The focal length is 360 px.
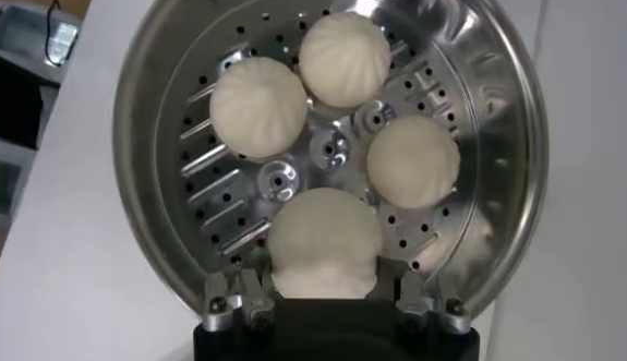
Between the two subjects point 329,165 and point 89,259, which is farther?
point 89,259

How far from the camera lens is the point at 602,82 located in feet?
1.789

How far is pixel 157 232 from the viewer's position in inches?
8.94

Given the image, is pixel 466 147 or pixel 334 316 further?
pixel 466 147

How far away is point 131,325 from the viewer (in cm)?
40.1

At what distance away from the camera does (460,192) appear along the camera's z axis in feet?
1.059

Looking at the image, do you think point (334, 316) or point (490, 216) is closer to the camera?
point (334, 316)

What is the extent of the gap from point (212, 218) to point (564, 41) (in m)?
0.575

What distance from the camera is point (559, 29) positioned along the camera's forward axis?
1.791 ft

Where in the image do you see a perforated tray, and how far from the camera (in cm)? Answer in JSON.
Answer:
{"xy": [281, 179], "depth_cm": 29.9}

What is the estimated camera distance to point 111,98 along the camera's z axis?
1.414ft

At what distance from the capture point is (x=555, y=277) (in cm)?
49.2

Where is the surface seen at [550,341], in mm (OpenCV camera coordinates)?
(313, 214, 479)

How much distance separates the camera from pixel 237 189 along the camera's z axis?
0.291 meters

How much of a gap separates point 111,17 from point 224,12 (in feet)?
0.791

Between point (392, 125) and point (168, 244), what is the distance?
0.631 ft

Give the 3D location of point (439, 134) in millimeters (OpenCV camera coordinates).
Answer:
(98, -36, 283)

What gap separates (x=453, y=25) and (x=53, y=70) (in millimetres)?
1006
